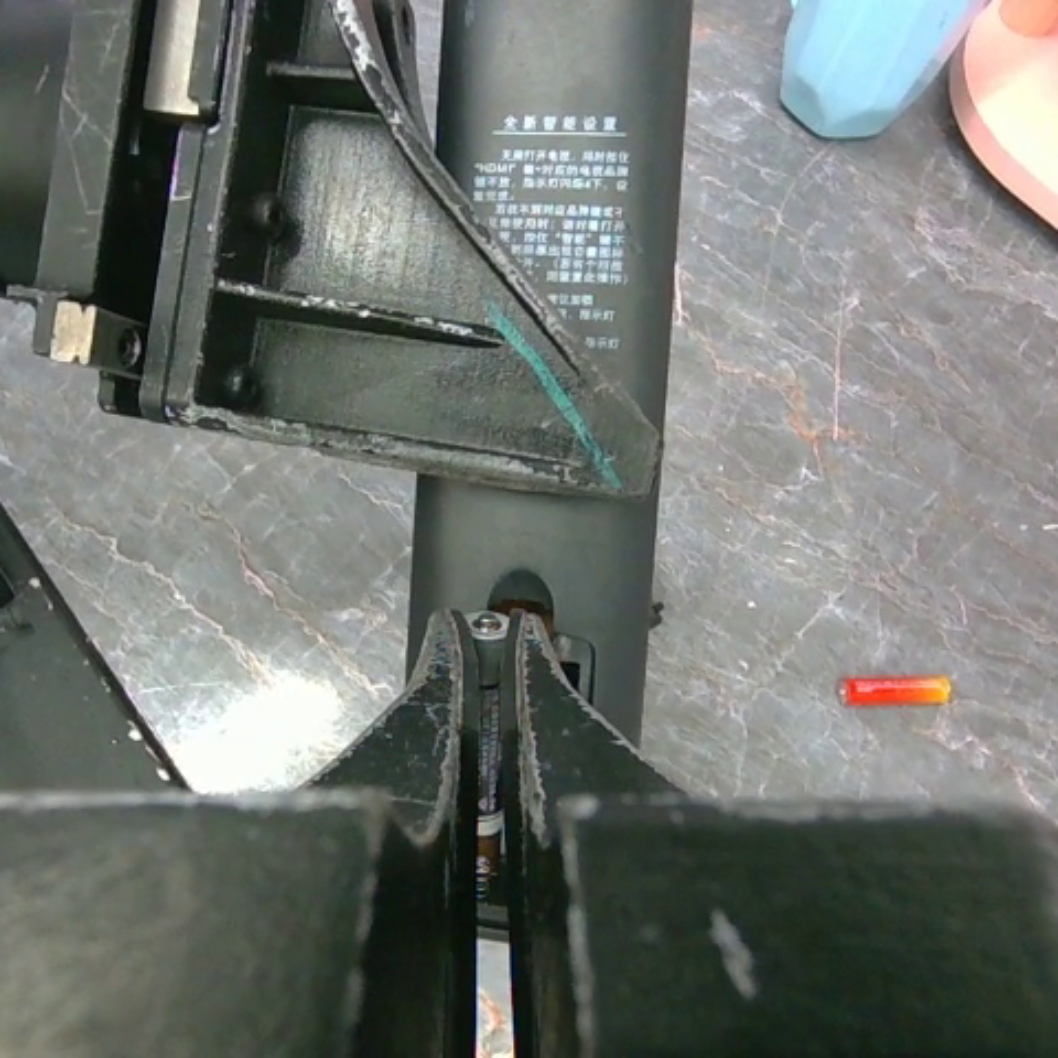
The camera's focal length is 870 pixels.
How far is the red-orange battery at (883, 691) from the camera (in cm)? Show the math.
Physical span ≈ 4.5 cm
Opposite edges: (840, 691), (951, 691)
Span in the image = 951 - 840 = 111 px
Distance from the camera = focal length · physical span / span in the image = 870 · 4.5 / 111 = 35.3 cm
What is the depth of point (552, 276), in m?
0.154
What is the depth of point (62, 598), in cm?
33.8
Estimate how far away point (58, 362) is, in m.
0.376
